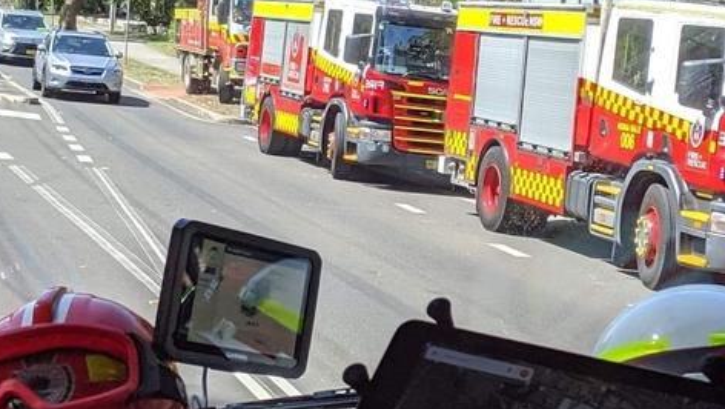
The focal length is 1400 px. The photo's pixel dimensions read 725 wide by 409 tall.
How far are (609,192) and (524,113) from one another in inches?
99.3

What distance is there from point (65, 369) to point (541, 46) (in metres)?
14.0

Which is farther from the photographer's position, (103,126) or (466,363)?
(103,126)

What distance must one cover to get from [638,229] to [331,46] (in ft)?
31.7

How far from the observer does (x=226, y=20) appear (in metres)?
35.0

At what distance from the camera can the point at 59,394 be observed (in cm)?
256

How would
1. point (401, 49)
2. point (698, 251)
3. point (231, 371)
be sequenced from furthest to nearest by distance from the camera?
1. point (401, 49)
2. point (698, 251)
3. point (231, 371)

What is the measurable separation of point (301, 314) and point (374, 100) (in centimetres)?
1746

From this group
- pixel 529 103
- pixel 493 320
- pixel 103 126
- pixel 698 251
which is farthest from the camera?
pixel 103 126

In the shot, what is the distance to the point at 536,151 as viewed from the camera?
15866 mm

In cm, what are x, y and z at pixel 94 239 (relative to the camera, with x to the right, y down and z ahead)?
(-242, 31, 1274)

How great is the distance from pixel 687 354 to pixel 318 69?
20012 mm

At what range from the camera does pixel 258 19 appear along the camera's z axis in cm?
2722

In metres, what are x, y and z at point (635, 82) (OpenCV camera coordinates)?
(2.71, -1.22, 13.81)

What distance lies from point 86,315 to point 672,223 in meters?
10.7

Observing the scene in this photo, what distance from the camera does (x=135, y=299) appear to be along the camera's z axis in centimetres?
988

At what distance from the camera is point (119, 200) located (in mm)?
15645

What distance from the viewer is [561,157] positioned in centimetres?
1520

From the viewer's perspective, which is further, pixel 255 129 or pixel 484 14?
pixel 255 129

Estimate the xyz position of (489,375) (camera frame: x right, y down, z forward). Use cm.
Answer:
(18, 24, 193)

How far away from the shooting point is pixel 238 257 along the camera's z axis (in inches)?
104

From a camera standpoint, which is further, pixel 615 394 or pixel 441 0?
pixel 441 0

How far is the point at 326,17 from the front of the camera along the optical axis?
2244 cm
